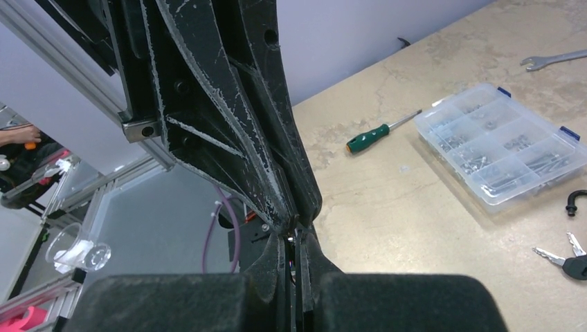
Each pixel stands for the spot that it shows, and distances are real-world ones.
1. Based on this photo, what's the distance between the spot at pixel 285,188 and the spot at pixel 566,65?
62.7 cm
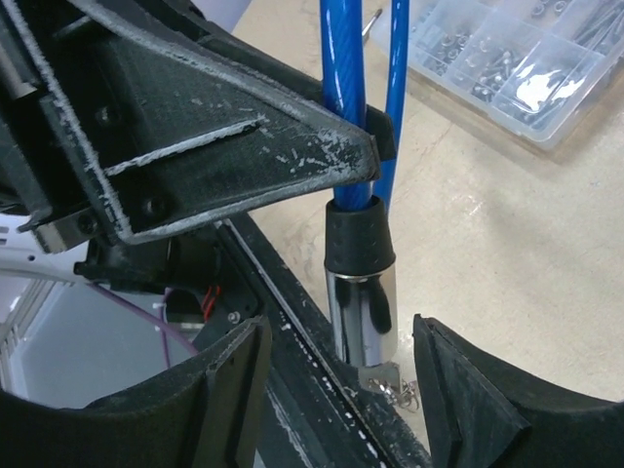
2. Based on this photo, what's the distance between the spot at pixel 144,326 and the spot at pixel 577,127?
55.7 cm
